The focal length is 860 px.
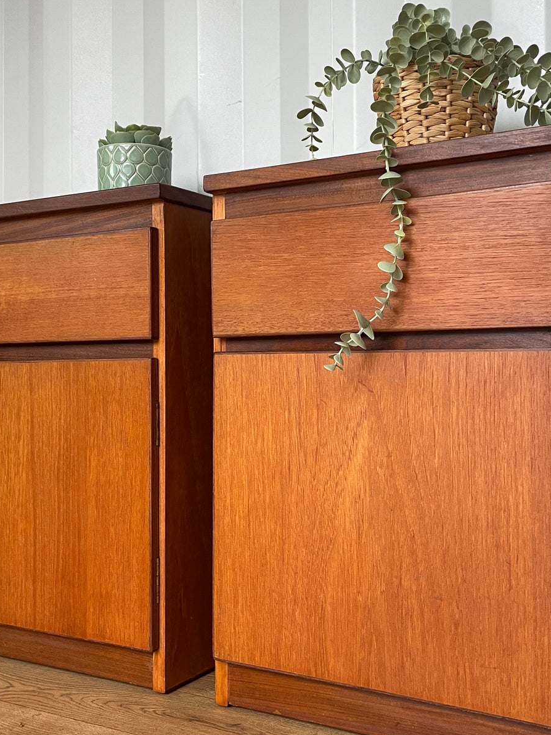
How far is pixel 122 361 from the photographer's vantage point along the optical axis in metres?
1.28

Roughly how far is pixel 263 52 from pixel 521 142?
90cm

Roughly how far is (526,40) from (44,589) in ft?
3.86

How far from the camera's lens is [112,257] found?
128cm

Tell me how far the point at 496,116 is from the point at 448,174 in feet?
1.07

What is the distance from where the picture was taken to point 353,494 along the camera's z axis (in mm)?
1058

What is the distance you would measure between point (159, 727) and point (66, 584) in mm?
290

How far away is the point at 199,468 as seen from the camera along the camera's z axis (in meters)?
1.33

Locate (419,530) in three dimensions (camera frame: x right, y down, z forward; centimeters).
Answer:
(17, 19, 101)

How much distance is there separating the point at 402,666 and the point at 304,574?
16 centimetres

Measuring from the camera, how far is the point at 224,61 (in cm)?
175

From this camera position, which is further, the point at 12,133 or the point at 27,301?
the point at 12,133

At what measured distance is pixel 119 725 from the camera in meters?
1.13

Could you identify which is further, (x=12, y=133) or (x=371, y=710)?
(x=12, y=133)

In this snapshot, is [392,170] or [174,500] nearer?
[392,170]

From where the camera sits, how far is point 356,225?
3.41ft

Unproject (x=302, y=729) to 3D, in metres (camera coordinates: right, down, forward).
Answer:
(0.03, 0.46, 1.11)

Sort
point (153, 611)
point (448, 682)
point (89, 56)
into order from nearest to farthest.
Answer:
point (448, 682)
point (153, 611)
point (89, 56)

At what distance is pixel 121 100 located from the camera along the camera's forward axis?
6.23 ft

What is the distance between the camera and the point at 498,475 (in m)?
0.96

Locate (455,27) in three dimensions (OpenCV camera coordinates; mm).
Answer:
(313, -590, 1464)

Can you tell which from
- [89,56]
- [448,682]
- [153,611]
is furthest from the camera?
[89,56]

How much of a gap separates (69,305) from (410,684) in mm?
736
